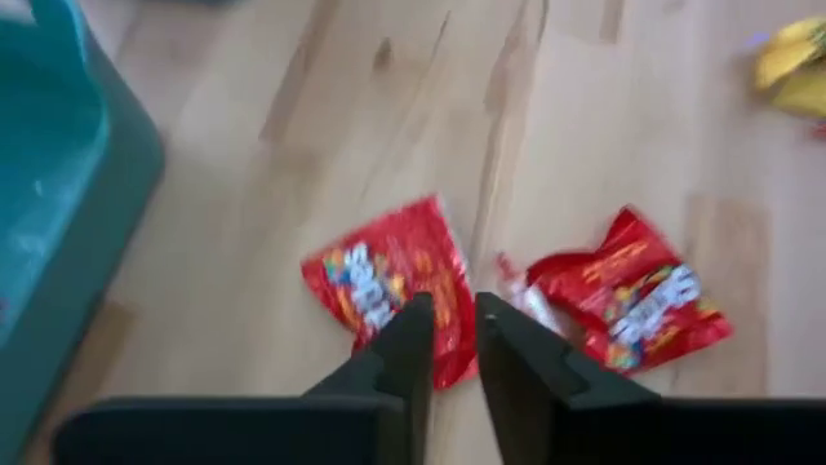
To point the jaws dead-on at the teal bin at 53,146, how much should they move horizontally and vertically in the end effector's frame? left by 19 centimeters, then up by 3 centimeters
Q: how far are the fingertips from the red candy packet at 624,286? about 11 centimeters
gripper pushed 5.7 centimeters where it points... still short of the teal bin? yep
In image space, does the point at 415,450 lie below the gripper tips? yep
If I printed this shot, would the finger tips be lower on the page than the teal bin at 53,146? yep
